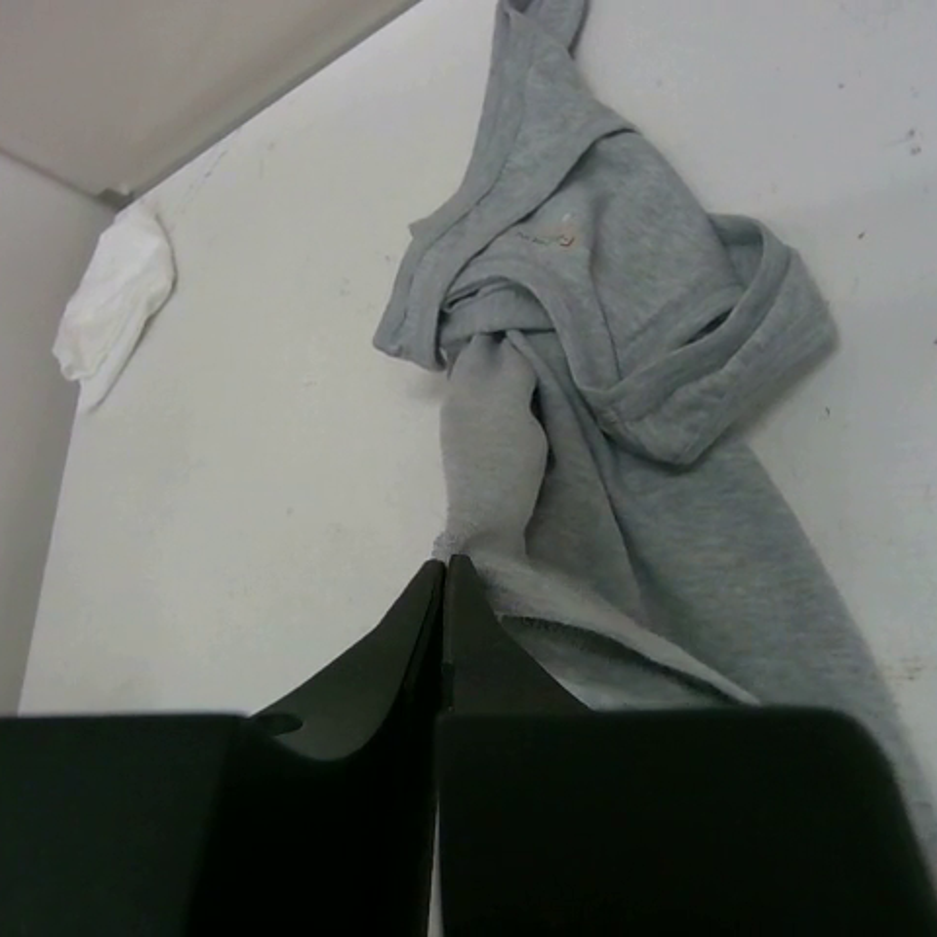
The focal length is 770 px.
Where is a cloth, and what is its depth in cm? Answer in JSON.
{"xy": [125, 287], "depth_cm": 73.2}
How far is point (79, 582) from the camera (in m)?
0.689
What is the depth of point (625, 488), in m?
0.318
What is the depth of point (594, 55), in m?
0.413
